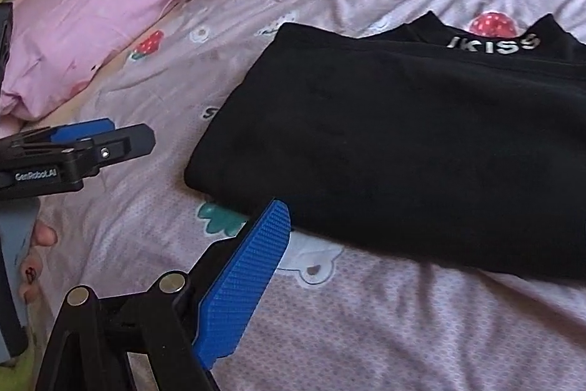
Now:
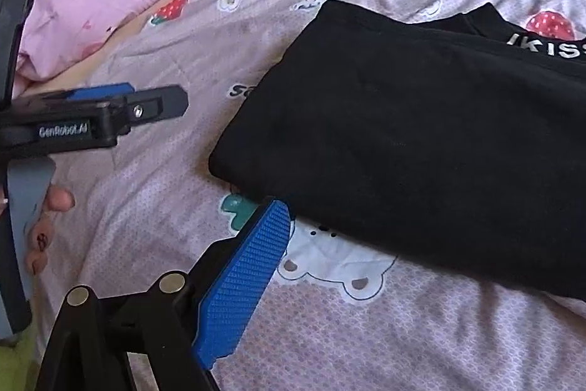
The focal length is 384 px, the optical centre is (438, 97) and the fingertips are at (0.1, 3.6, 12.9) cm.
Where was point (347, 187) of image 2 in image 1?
[298, 186]
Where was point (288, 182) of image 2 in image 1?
[250, 188]
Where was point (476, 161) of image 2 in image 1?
[411, 154]
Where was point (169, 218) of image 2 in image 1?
[154, 229]
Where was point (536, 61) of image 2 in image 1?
[473, 60]
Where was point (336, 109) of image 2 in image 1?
[290, 120]
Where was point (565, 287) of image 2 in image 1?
[499, 264]
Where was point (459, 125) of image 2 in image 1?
[396, 124]
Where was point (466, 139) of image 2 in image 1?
[402, 136]
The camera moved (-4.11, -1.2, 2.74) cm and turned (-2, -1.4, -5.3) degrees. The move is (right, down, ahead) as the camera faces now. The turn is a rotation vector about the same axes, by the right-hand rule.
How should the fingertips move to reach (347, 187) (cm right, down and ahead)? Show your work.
Match in image 1: (298, 186)
Lens distortion: too large to triangulate
Depth ≈ 23.6 cm
Right of the camera ≈ -5.8 cm
Down from the camera ≈ 5.8 cm
Offset = (right, down, depth) - fingertips = (-5.8, 5.8, 23.6) - (0.1, 3.6, 12.9) = (-5.9, 2.2, 10.7) cm
Would closing now pinch that exact spot? no
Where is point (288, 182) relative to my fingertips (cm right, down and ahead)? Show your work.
Match in image 1: (250, 188)
Lens distortion: too large to triangulate
Depth ≈ 24.1 cm
Right of the camera ≈ -10.1 cm
Down from the camera ≈ 5.7 cm
Offset = (right, down, depth) - fingertips = (-10.1, 5.7, 24.1) - (0.1, 3.6, 12.9) = (-10.2, 2.1, 11.2) cm
Would closing now pinch that exact spot? no
